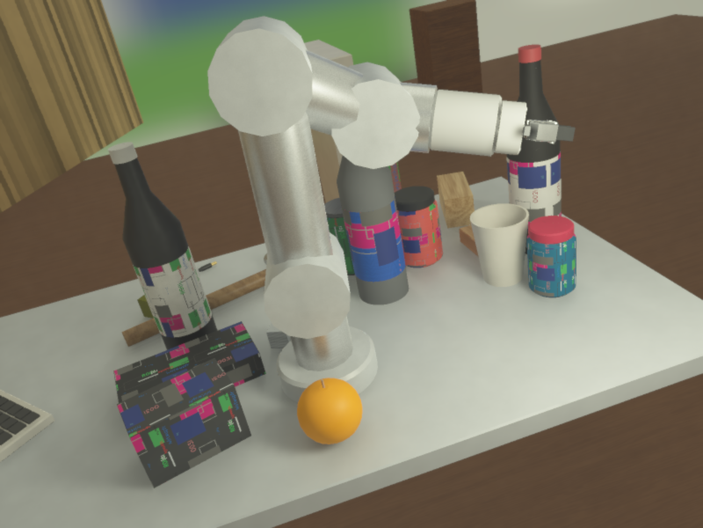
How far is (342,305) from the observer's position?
658 millimetres

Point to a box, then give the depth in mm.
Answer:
[184,421], 638 mm

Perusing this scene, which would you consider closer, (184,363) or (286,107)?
(286,107)

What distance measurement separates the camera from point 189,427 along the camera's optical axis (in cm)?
64.4

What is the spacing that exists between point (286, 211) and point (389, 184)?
0.235 meters

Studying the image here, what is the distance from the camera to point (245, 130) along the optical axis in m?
0.561

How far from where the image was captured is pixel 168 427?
63.1 cm

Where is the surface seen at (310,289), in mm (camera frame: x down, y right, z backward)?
(28, -44, -646)

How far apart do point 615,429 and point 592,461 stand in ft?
0.427

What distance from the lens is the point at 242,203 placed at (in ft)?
11.513

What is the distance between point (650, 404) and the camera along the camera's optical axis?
1637mm

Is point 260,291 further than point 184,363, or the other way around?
point 260,291

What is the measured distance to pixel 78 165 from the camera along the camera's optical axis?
4918 mm

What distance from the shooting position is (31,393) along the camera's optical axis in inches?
33.22

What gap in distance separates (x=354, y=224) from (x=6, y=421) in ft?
1.689

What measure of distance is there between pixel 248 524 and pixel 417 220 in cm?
49.2

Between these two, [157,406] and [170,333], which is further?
[170,333]

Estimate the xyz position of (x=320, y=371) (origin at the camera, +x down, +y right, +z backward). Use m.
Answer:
(0.127, -0.037, -0.715)

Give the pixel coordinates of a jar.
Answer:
(552, 256)
